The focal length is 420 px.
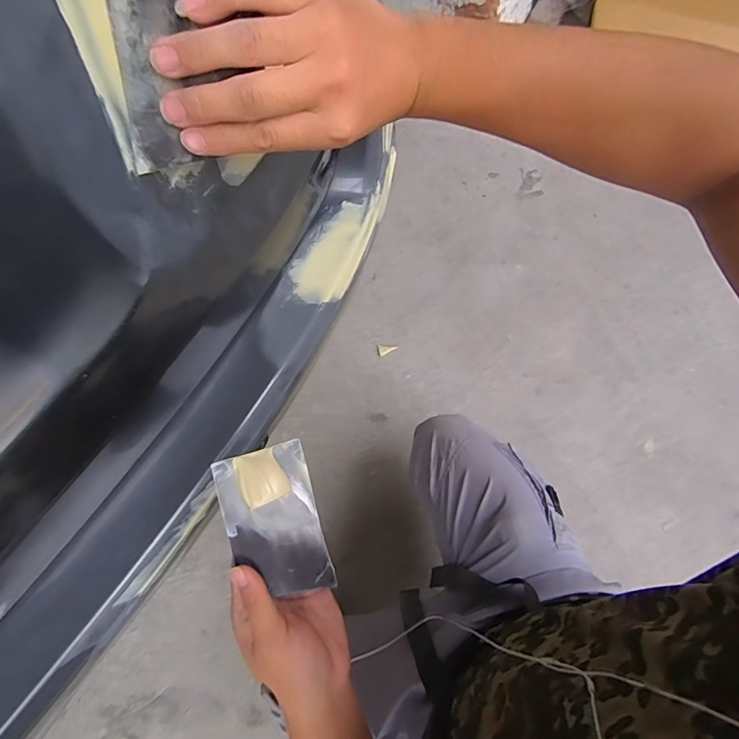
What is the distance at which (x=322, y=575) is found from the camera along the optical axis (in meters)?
0.351

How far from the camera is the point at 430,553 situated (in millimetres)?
860

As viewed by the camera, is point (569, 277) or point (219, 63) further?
point (569, 277)

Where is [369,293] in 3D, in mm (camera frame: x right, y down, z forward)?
(-1, -211, 1159)

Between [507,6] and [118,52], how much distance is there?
5.288 feet

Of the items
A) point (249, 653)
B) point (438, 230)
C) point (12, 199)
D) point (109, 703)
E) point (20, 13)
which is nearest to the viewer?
point (20, 13)

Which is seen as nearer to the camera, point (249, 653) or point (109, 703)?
point (249, 653)

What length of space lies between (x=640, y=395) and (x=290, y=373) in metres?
0.937

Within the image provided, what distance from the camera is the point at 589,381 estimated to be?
3.333 feet

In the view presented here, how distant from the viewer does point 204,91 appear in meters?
0.218

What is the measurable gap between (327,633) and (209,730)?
70.7cm

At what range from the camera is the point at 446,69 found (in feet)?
0.866

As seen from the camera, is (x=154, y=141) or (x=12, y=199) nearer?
(x=12, y=199)

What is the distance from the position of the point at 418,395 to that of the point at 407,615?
0.502 metres

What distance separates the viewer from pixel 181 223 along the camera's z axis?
0.293 meters

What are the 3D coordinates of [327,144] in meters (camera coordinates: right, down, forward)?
(-0.025, -0.133, 0.247)

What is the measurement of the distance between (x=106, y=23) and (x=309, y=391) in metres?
0.883

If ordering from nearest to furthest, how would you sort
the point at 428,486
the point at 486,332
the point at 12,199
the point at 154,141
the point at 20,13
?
the point at 20,13 → the point at 12,199 → the point at 154,141 → the point at 428,486 → the point at 486,332

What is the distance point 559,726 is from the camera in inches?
10.88

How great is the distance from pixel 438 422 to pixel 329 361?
0.395 metres

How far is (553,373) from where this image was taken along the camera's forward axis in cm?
102.7

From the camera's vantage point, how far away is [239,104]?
22.0cm

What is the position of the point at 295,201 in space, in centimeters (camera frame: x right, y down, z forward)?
(-8.8, -20.0, 49.7)
